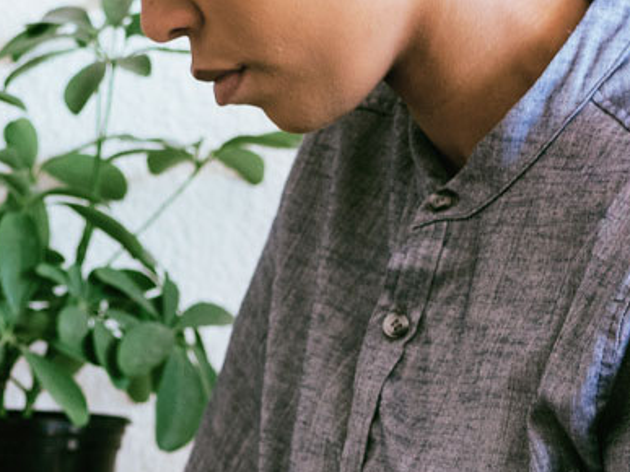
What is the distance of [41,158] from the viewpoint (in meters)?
1.37

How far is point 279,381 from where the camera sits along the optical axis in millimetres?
1027

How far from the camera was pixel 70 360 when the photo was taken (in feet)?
3.79

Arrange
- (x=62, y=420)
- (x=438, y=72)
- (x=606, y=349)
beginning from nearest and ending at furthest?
(x=606, y=349) < (x=438, y=72) < (x=62, y=420)

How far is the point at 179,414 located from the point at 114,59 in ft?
0.81

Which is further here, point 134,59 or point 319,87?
point 134,59

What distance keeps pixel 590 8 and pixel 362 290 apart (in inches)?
8.1

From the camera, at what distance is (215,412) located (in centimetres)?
108

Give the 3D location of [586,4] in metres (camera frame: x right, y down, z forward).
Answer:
(0.13, -0.11, 0.91)

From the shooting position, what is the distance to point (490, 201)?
0.88m

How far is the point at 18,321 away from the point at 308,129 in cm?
32

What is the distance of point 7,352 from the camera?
1.15 metres

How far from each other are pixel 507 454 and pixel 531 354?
5 centimetres

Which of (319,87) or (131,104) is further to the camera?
(131,104)

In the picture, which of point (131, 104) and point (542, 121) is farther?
point (131, 104)

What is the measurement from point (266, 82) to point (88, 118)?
54 centimetres

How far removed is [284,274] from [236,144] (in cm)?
23

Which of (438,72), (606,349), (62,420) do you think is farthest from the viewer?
(62,420)

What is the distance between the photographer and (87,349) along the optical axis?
1159 millimetres

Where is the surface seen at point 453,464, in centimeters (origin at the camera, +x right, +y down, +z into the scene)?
(6, 10, 83)

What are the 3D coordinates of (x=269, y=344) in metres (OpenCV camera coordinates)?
(-0.03, 0.06, 1.05)

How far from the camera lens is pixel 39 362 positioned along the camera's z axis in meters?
1.12

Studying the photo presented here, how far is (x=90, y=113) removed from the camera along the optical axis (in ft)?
4.50
